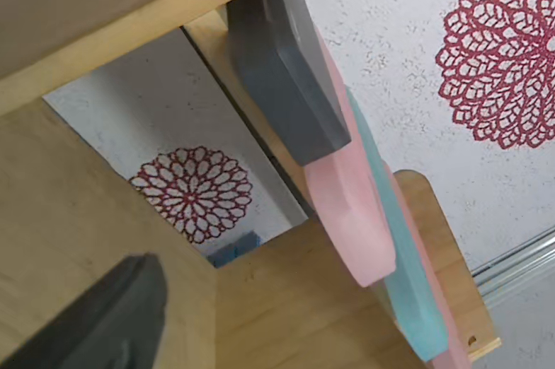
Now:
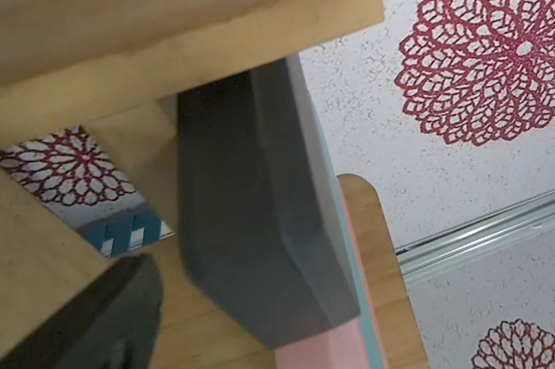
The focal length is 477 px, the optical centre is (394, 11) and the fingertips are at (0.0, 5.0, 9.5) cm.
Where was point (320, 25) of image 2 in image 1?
out of view
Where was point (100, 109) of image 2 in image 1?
[188, 16]
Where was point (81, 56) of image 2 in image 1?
out of view
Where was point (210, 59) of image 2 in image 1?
out of view
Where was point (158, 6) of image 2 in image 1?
out of view
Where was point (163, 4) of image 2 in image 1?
out of view
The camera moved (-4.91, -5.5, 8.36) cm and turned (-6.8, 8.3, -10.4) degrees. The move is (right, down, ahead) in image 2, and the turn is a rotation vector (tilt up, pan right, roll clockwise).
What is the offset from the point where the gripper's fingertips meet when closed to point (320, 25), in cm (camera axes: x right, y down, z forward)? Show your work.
Match in image 1: out of view, so can't triangulate
Estimated depth: about 9.4 cm
Right of the camera = (x - centre x) * depth / focal length = (320 - 394) * 9.4 / 477 = -1.5 cm
Down from the camera = (y - centre y) * depth / focal length = (25 - 11) * 9.4 / 477 = 0.3 cm
From the fingertips = (right, down, depth) - fingertips = (-1.5, 0.3, 9.4) - (0.0, 5.0, 9.5) = (-1.5, -4.7, -0.1) cm
Would the fingertips close on that exact spot? no
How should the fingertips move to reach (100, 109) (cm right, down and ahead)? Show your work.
Match in image 1: (188, 16)
Lens distortion: small
Corrected for the turn = (188, 16) rotated by (6.8, -8.3, 10.4) degrees = (105, -90)
Parallax in y = -90 - 109 = -199 px
Pixels from centre = -90 - 11 = -101 px
Depth = (focal length * move down - pixels from centre * move ahead) / parallax = (477 * (-5.5) - (-101) * 8.36) / (-199) = (-2623.5 - (-844.36)) / (-199) = -1779.14 / (-199) = 8.9 cm
Right of the camera = (x - centre x) * depth / focal length = (100 - 394) * 8.9 / 477 = -5.5 cm
Down from the camera = (y - centre y) * depth / focal length = (109 - 11) * 8.9 / 477 = 1.8 cm
From the fingertips = (right, down, depth) - fingertips = (-5.5, 1.8, 8.9) - (0.0, 5.0, 9.5) = (-5.5, -3.2, -0.6) cm
Would the fingertips close on that exact spot? no
